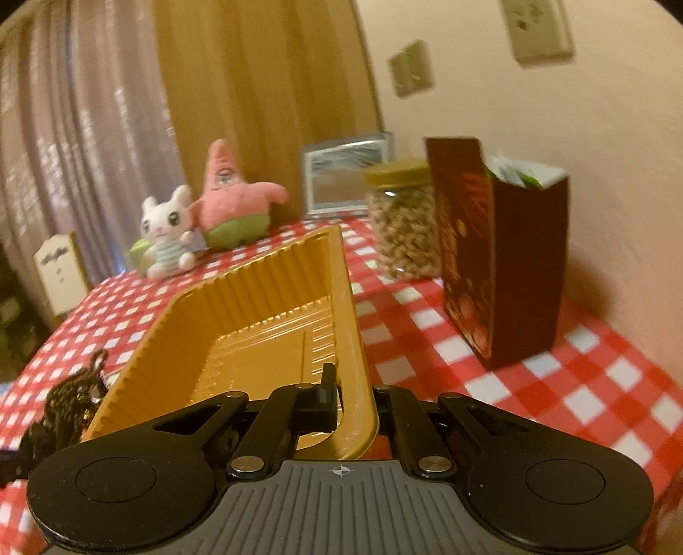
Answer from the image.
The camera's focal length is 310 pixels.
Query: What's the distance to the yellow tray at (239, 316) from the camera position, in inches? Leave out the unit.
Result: 12.4
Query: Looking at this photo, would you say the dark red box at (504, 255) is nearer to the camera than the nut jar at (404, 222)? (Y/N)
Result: Y.
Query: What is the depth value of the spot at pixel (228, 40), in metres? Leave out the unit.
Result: 0.539
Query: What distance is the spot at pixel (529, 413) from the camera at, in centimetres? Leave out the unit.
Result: 17.9
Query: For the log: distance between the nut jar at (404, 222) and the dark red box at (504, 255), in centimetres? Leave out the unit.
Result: 18.5
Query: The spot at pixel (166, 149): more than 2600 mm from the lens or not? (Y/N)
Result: N.
